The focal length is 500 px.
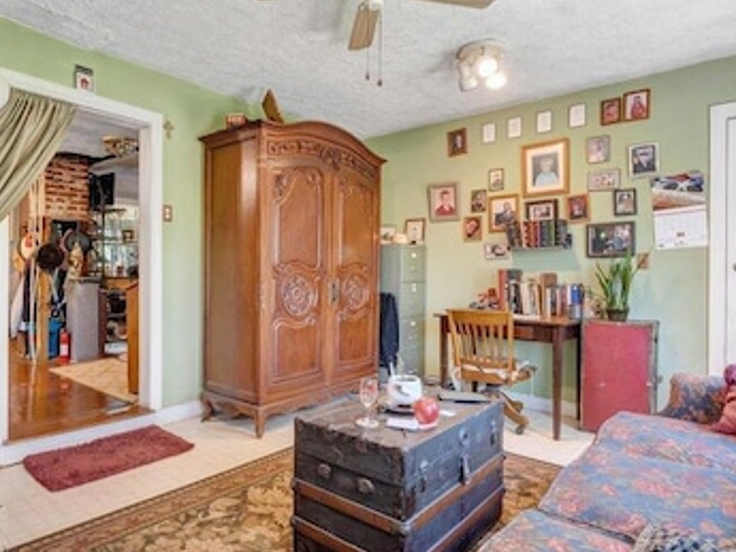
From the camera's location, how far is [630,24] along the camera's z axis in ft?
9.68

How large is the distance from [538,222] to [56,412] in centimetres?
381

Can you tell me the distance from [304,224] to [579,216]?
2081mm

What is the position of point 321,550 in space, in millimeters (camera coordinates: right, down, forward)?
(-185, 1008, 1810)

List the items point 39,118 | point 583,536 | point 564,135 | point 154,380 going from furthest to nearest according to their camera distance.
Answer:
point 564,135 → point 154,380 → point 39,118 → point 583,536

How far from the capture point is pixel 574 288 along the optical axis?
12.6ft

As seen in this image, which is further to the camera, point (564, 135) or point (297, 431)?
point (564, 135)

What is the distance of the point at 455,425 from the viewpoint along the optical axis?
1848 millimetres

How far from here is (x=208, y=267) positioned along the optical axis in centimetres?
358

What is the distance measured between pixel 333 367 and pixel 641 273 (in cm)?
229

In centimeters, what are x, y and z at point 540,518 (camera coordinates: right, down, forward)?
(48, 69, 148)

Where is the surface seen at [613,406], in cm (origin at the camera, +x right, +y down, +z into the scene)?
(158, 86, 349)

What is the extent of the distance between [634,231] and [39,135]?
13.0ft

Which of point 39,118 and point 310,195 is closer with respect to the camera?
point 39,118

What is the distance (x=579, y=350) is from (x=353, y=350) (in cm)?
165

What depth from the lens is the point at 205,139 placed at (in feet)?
11.5

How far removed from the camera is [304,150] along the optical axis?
3407 millimetres

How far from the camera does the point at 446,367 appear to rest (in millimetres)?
4205

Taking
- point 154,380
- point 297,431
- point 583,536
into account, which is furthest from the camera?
point 154,380

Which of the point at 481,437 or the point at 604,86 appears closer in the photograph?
the point at 481,437

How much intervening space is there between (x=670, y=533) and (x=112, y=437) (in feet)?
9.72

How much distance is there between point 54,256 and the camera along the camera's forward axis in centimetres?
541

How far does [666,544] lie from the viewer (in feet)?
4.21
